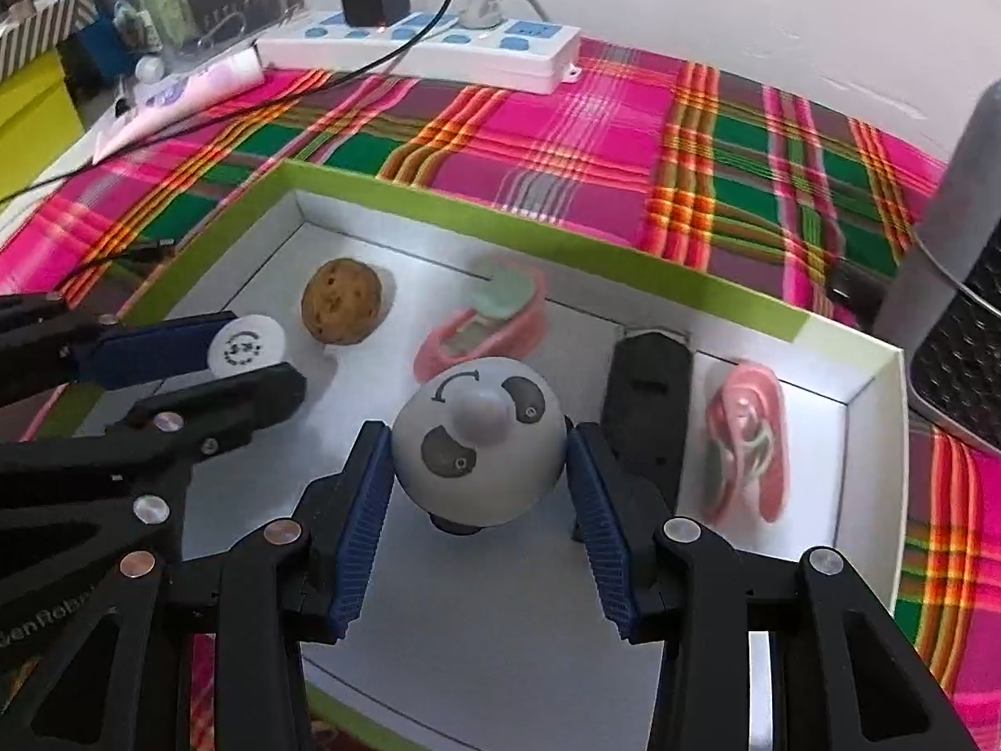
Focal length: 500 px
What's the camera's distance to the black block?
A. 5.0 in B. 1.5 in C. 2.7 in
A.
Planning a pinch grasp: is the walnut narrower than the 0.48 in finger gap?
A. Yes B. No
B.
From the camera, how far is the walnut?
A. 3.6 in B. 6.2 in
B.
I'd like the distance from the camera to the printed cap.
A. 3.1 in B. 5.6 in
B.
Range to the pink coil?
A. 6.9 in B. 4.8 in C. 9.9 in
B.
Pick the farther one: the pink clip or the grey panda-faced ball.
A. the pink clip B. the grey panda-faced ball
A.
